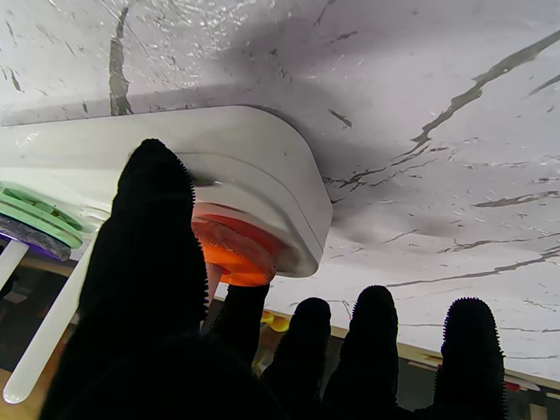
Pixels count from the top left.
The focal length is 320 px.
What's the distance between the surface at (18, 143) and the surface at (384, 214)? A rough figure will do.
8 inches
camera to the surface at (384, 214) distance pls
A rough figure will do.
6 inches
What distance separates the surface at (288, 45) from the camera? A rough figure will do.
4 inches
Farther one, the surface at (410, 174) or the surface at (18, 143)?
the surface at (18, 143)
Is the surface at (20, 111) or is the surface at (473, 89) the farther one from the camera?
the surface at (20, 111)
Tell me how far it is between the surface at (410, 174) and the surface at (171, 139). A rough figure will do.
4 inches
